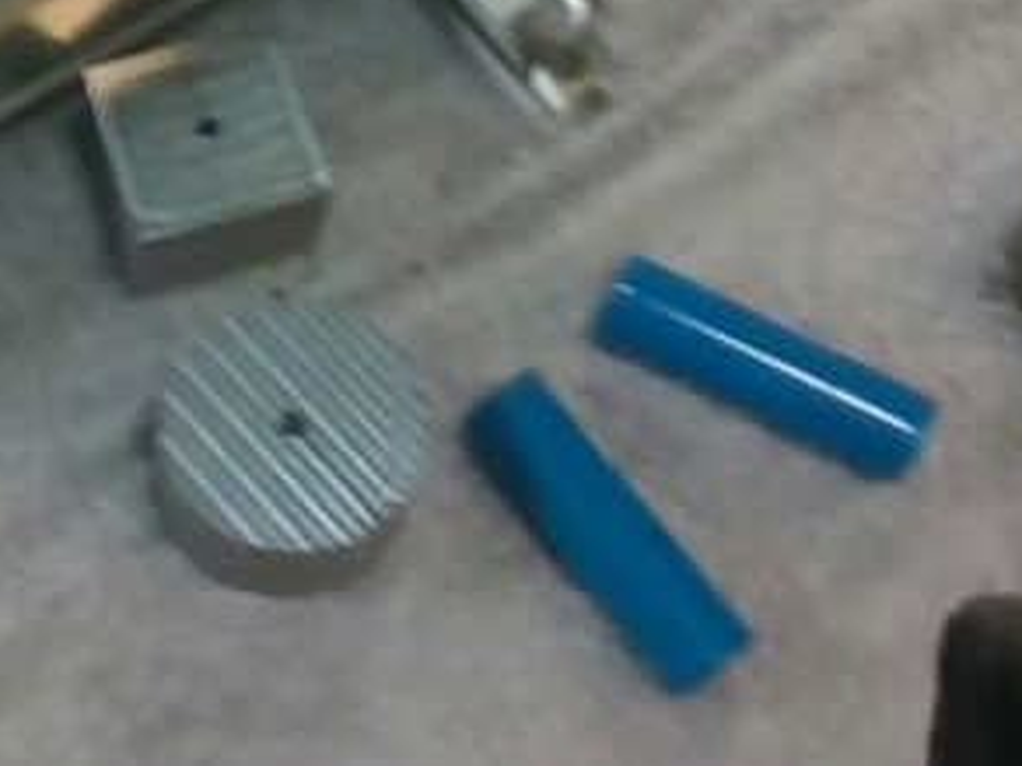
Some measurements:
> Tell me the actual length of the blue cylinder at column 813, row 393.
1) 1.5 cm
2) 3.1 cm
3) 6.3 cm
3)
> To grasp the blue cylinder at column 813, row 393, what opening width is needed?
1.8 cm.
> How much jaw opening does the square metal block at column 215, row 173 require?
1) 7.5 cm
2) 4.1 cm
2)
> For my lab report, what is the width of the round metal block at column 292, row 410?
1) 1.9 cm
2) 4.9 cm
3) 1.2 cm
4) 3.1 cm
2)
